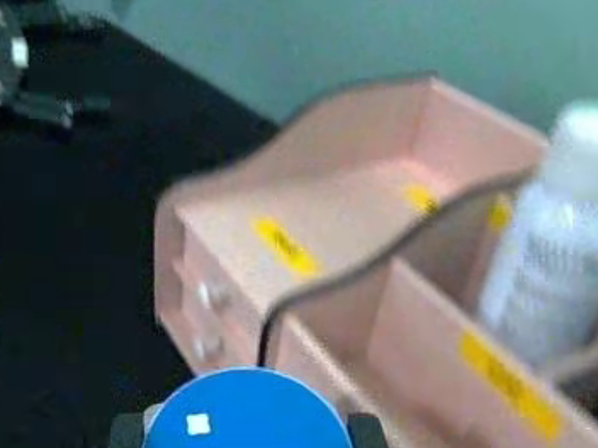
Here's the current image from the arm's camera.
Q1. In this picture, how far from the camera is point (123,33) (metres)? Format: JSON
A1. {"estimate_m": 0.849}

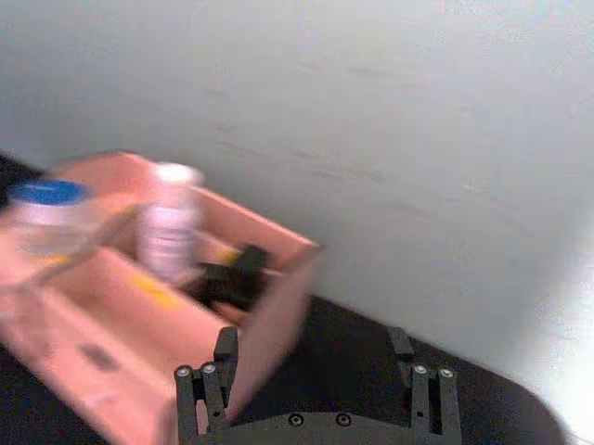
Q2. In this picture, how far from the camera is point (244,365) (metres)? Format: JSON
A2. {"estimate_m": 0.301}

